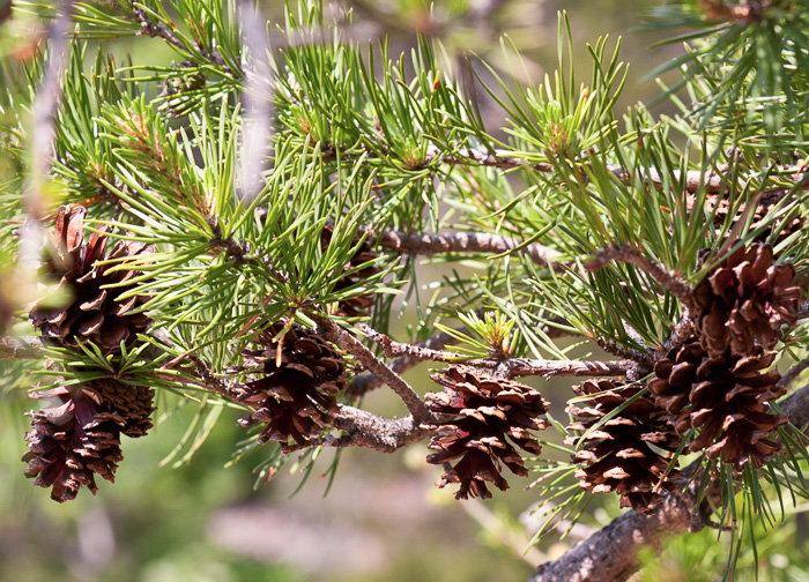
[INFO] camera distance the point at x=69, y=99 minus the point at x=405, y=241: -0.073m
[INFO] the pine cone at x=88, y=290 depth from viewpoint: 0.391m
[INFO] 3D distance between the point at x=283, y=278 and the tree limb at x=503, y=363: 0.090m
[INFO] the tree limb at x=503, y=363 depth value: 0.402m
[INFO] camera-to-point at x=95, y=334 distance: 0.389m
